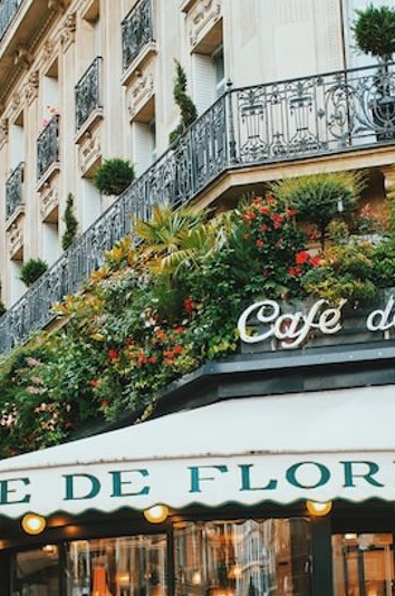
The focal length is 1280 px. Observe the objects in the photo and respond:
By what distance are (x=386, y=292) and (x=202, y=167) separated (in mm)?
3096

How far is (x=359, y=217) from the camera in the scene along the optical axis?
1419cm

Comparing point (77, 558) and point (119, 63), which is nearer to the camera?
point (77, 558)

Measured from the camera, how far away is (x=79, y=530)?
1377 centimetres

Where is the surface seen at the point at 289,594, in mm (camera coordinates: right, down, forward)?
(897, 2878, 12326)

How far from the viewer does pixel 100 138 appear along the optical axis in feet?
68.5

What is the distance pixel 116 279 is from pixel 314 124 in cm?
321

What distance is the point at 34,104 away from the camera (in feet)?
82.8

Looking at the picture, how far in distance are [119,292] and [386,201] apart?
3.67 meters

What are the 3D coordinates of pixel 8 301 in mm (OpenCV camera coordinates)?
(-3787, 79, 25632)

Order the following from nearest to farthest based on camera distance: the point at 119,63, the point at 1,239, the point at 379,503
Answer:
the point at 379,503 → the point at 119,63 → the point at 1,239

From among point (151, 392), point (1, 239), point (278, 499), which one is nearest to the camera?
point (278, 499)

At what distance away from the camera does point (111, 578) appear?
531 inches

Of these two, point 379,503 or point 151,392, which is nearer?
point 379,503

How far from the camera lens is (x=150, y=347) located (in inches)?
592

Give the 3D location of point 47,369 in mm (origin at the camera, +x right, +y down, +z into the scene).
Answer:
(-2058, 986, 17511)

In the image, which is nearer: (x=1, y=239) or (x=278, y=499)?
(x=278, y=499)

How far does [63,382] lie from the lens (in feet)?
56.2

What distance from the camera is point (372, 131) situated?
46.6 ft

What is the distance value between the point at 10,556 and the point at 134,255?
3967mm

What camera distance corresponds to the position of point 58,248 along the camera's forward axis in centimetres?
2352

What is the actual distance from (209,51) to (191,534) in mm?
7340

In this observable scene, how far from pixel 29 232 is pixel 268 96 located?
10.6 m
